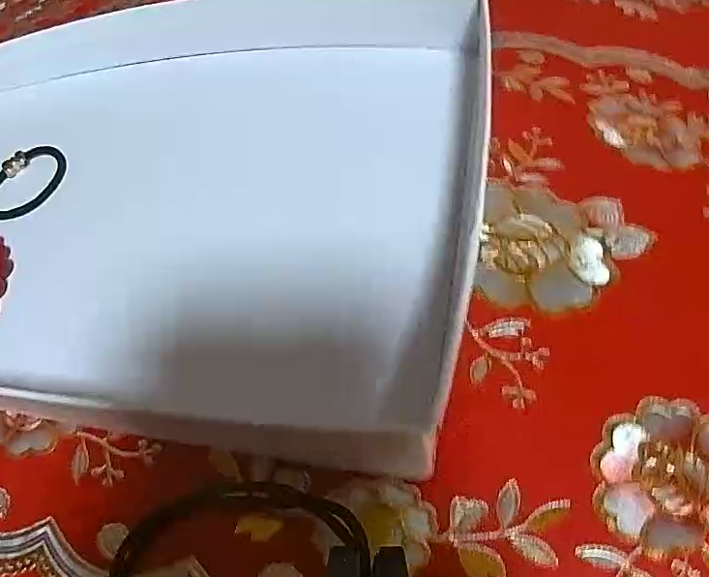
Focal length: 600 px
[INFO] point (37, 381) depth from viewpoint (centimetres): 18.0
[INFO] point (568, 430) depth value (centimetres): 15.3
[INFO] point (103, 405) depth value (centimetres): 15.3
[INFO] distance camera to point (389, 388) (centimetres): 16.5
